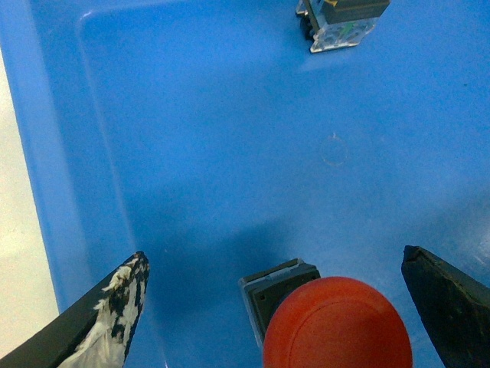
Q1. What left/right and up/down correction puts the shallow blue tray seen at (192, 153) dead ahead of the jaws, in centimetres?
A1. 3.8 cm to the left / 0.9 cm up.

Q2. What is the remaining forward travel for the fingers to reach the shallow blue tray seen at (192, 153), in centimetres?
A2. Approx. 6.6 cm.

Q3. Should the end effector go left or right so it's aligned with the red button seen at (337, 323)?
A3. Right.

